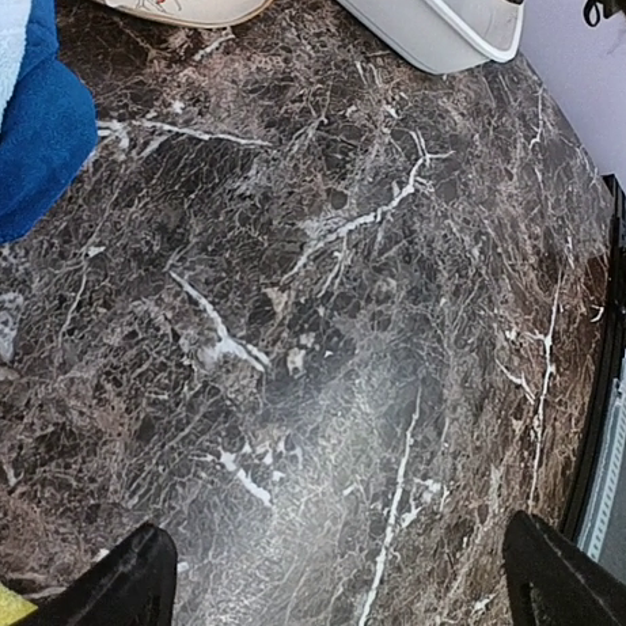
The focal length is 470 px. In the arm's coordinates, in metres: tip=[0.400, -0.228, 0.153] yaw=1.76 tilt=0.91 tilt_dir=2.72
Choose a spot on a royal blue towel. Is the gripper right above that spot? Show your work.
Royal blue towel: pixel (48, 137)
Going straight down, the gripper lands at: (167, 486)
Error right in the image: about -0.077 m
Error up in the image: about 0.143 m
Image right, in the arm's axes = (cos(yaw), sin(yaw)) = (cos(1.76), sin(1.76)) = (-0.188, 0.982)
Image up, in the arm's axes = (-sin(yaw), cos(yaw)) = (-0.982, -0.188)
Move = error right * image right + error up * image up = -0.077 * (-0.188, 0.982) + 0.143 * (-0.982, -0.188) = (-0.126, -0.102) m
Target = tip + move = (0.400, -0.228) + (-0.126, -0.102) = (0.274, -0.330) m
Length of the move = sqrt((-0.126)^2 + (-0.102)^2) = 0.162 m
Lined up (within 0.02 m)? 0.162 >= 0.02, so no
